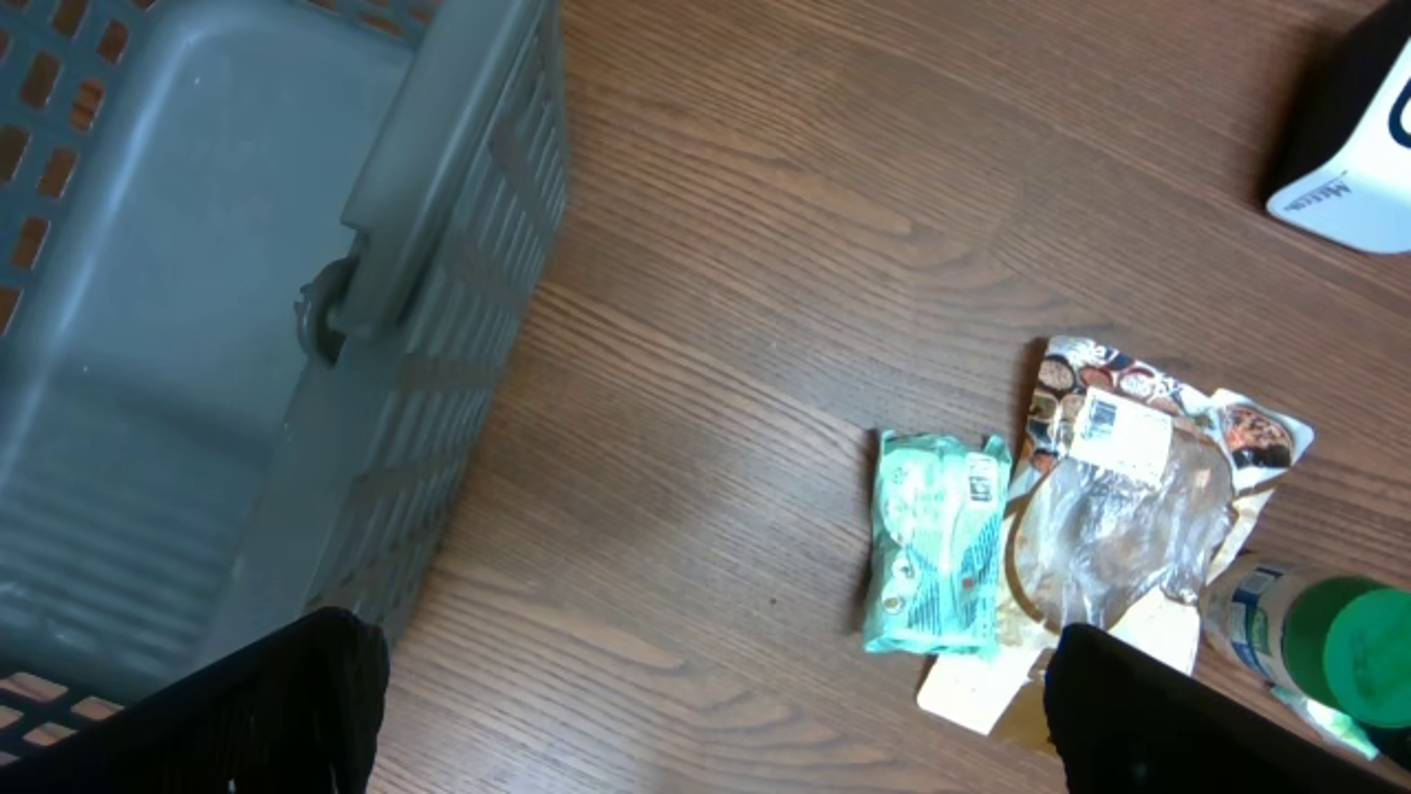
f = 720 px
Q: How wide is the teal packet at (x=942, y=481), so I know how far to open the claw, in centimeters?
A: Best guess: 7.1 centimeters.
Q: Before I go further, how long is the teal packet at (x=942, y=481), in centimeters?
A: Somewhere around 11.5 centimeters.
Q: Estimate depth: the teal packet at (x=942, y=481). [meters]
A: Roughly 0.389 meters.
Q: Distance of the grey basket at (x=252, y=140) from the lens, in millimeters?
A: Looks like 381 millimeters.
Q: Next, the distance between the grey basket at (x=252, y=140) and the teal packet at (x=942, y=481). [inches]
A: That's roughly 16.3 inches.
